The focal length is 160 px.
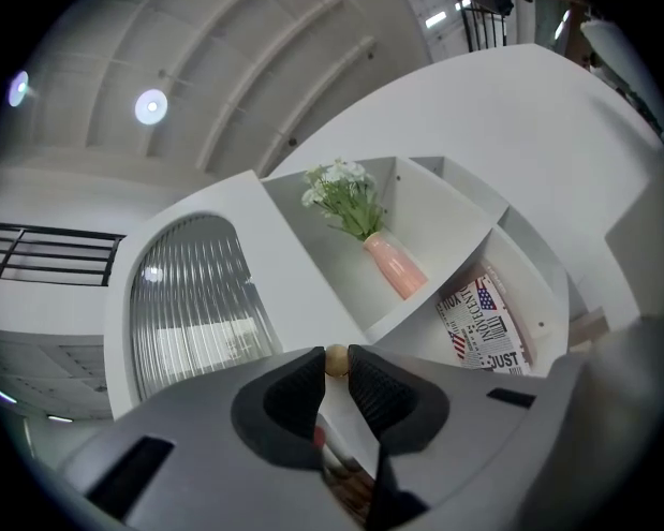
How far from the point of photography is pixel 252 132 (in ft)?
9.820

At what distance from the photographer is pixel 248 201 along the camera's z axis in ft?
0.703

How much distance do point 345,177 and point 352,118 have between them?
4.197ft

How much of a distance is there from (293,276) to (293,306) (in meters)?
0.030

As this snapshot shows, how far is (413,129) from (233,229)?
97.1 centimetres

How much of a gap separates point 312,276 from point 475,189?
67.9cm

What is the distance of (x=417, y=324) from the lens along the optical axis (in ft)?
1.255

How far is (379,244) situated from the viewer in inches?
11.37

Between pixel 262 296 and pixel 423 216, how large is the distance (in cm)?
45.9

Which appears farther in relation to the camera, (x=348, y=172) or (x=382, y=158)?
(x=382, y=158)

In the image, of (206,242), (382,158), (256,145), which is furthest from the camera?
(256,145)

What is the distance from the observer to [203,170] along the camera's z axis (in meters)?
2.977

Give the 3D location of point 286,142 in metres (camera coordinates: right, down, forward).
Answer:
(-1.146, -3.136, 3.469)

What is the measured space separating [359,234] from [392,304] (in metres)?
0.208

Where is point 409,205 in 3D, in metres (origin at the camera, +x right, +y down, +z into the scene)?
(0.232, -0.181, 0.444)

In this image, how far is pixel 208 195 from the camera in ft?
0.729

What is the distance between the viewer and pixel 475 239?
23.3 cm

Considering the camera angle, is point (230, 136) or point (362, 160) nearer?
point (362, 160)

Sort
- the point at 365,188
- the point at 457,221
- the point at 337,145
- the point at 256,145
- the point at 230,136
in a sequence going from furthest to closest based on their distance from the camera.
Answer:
the point at 256,145 → the point at 230,136 → the point at 337,145 → the point at 457,221 → the point at 365,188

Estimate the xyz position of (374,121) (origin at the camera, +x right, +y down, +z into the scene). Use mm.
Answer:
(282, -955, 849)

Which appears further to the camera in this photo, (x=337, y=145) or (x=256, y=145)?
(x=256, y=145)

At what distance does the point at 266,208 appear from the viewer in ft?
0.676

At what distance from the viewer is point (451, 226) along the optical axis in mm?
354
